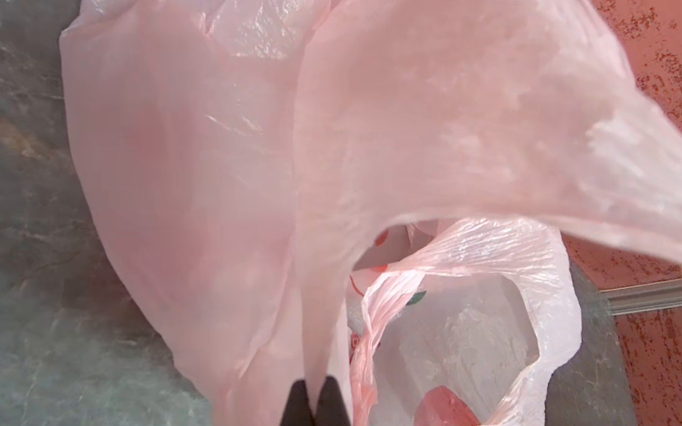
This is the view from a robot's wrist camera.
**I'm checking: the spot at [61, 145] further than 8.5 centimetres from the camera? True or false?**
True.

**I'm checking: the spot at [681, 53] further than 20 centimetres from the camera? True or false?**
True.

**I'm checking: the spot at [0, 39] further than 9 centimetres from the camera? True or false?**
True.

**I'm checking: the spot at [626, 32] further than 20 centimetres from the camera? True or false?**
True.

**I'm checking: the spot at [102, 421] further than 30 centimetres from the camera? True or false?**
False.

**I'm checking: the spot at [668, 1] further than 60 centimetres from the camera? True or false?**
False.

